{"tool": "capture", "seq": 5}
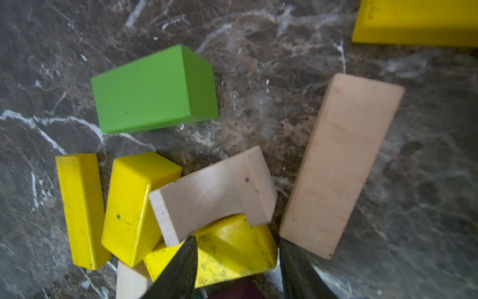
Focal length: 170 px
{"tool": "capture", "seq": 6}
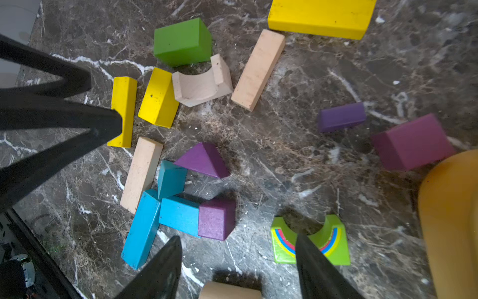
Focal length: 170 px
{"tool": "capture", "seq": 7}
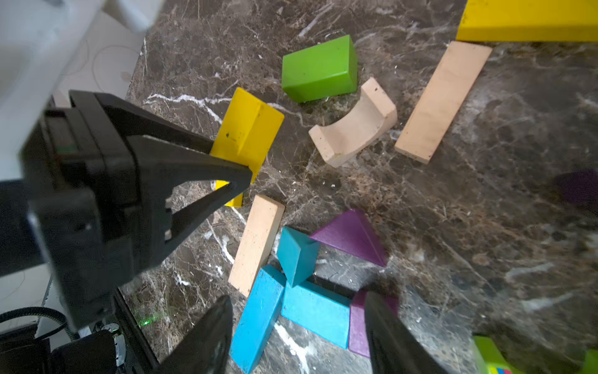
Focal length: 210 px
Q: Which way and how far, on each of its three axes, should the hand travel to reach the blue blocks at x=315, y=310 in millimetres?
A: Right by 13 millimetres, down by 72 millimetres, forward by 46 millimetres.
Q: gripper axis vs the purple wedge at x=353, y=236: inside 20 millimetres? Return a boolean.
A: False
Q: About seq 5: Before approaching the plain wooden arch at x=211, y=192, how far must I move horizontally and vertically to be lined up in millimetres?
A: Left by 15 millimetres, up by 24 millimetres.
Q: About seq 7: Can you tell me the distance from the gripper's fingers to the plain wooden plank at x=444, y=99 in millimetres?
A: About 150 millimetres.
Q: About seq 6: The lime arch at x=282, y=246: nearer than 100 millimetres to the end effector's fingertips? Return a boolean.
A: True
